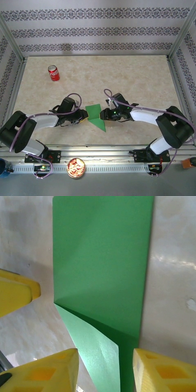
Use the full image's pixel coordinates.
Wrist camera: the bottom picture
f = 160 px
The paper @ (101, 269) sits 12 centimetres from the camera.
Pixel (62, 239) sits 15 centimetres from the camera.
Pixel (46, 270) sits 17 centimetres from the camera.
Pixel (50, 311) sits 18 centimetres from the camera.
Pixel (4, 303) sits 12 centimetres from the camera.
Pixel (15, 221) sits 20 centimetres from the camera.
